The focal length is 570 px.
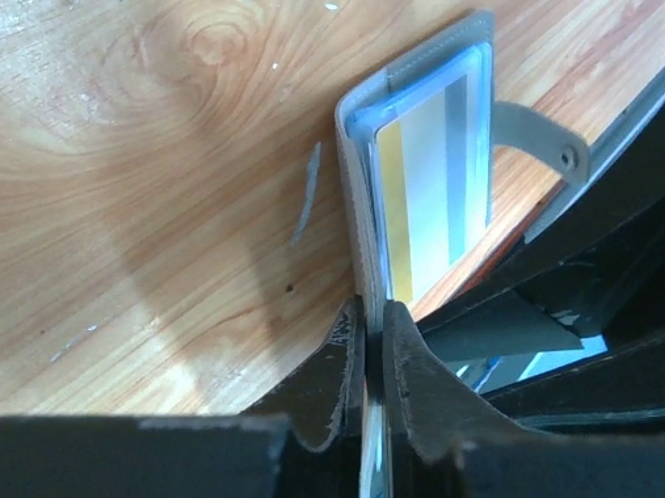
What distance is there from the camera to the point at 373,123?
0.178 m

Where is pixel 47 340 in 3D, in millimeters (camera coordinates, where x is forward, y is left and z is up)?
(138, 66, -21)

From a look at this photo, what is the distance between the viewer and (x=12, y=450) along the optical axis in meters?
0.035

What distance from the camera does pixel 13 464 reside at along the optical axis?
1.34 inches

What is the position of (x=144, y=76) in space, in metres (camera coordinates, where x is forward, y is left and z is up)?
(0.130, 0.042, 0.039)

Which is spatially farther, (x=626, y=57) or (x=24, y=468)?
(x=626, y=57)

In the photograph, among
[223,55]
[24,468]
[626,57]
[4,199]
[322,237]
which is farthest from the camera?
[626,57]

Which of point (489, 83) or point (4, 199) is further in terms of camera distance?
point (489, 83)

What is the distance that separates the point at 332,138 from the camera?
0.180 m

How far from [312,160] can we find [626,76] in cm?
27.2

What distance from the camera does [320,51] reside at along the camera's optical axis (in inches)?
6.40

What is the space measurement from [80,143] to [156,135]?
0.018m

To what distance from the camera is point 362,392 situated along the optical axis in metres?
0.087

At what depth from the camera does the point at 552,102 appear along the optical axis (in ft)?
0.935

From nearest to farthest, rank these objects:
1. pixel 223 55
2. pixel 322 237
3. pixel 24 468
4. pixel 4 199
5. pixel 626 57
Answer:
pixel 24 468 < pixel 4 199 < pixel 223 55 < pixel 322 237 < pixel 626 57

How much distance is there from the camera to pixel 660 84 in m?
0.418

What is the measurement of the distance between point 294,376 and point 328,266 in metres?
0.110

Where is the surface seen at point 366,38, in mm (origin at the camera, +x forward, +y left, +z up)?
(174, -11, 65)

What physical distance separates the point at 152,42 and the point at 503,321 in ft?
0.401

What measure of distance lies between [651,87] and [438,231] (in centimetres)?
29.4

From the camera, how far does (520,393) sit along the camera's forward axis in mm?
142

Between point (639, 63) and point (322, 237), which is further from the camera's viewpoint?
point (639, 63)
